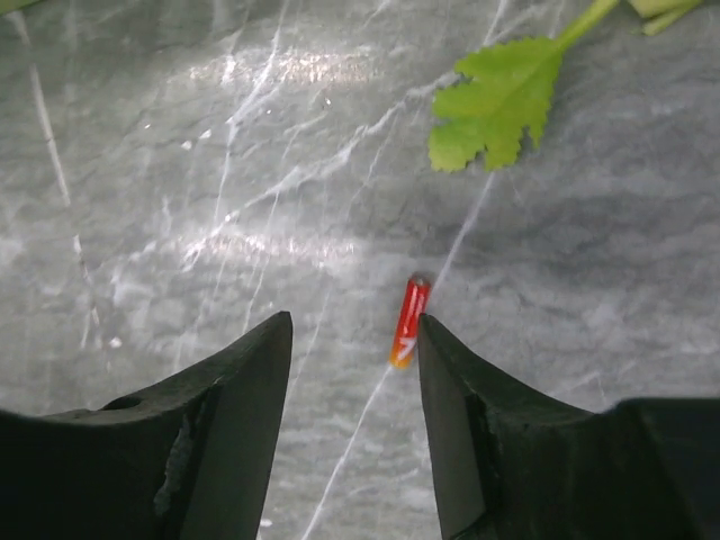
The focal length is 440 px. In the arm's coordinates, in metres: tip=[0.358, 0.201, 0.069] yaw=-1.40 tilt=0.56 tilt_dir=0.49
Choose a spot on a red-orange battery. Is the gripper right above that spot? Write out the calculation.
Red-orange battery: pixel (419, 286)
Where the gripper would land: (380, 269)
Offset right in the image ≈ 0.017 m
Offset up in the image ≈ -0.005 m
Image right, in the arm's axes = (cos(yaw), sin(yaw)) = (cos(-1.40), sin(-1.40)) = (0.170, -0.985)
Image up, in the arm's axes = (-sin(yaw), cos(yaw)) = (0.985, 0.170)
Move = offset right × image right + offset up × image up = 0.017 × (0.170, -0.985) + (-0.005) × (0.985, 0.170) = (-0.002, -0.018) m
Target = tip + move = (0.358, 0.201) + (-0.002, -0.018) = (0.356, 0.183) m
Distance to move = √((-0.002)² + (-0.018)²) = 0.018 m
Lined up (within 0.02 m)? 0.018 < 0.02, so yes
